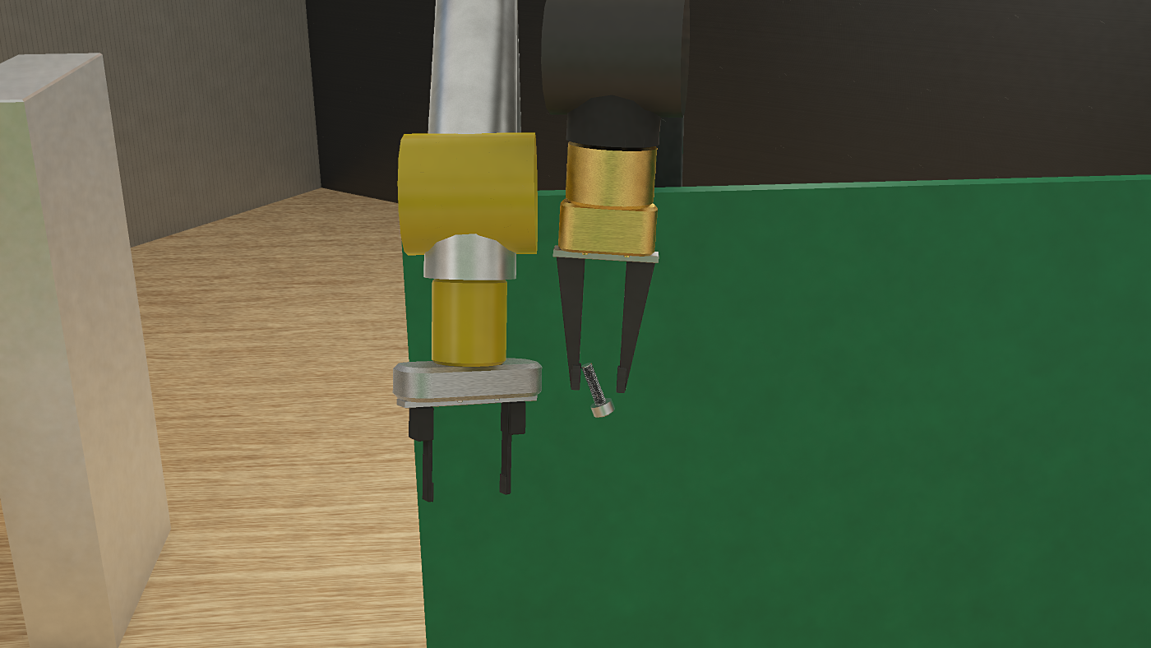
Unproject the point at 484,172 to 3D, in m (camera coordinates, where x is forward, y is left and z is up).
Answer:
(1.011, 0.073, 0.121)

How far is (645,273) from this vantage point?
1040 millimetres

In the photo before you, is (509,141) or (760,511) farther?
(760,511)

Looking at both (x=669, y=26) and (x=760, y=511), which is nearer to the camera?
(x=669, y=26)

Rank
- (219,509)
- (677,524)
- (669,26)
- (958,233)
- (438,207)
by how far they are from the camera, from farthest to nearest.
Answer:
(219,509) → (677,524) → (958,233) → (438,207) → (669,26)

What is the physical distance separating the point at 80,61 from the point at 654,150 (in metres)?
2.08

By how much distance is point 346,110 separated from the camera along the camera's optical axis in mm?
6044

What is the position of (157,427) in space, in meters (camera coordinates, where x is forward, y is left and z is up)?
(3.810, 1.260, -0.311)

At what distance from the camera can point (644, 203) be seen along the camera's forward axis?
100.7 centimetres

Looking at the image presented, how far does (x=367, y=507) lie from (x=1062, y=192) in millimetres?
2356

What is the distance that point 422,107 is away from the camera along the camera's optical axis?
576.5 centimetres

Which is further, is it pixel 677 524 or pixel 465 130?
pixel 677 524

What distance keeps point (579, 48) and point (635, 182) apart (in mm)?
114

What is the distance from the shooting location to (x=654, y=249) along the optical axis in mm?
1029

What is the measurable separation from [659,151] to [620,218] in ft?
1.31

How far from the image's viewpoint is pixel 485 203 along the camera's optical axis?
1.01 m

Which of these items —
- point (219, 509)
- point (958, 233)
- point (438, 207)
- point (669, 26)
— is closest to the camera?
point (669, 26)

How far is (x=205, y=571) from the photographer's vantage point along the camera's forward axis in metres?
3.07

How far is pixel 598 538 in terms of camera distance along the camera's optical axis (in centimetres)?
146.4

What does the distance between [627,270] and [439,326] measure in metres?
0.16

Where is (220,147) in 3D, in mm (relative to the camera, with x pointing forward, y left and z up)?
(5733, 1609, 800)

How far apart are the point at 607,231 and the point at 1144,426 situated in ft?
2.60

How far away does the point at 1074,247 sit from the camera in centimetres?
137.1
